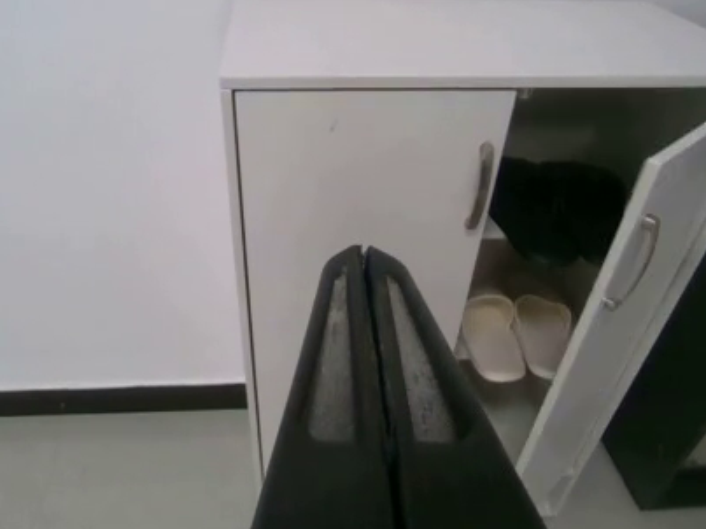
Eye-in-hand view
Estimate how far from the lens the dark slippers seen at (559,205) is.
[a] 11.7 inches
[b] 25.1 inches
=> [b] 25.1 inches
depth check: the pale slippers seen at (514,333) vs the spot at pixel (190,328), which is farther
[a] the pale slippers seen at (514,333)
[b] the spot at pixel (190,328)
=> [b] the spot at pixel (190,328)
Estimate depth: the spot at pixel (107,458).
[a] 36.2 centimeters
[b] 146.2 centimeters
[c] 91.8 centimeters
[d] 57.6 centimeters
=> [c] 91.8 centimeters
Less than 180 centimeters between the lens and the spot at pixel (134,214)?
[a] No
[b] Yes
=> [b] Yes
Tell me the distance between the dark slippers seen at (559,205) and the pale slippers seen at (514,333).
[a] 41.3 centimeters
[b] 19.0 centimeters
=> [b] 19.0 centimeters
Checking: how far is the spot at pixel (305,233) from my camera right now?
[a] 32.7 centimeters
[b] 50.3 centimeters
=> [b] 50.3 centimeters
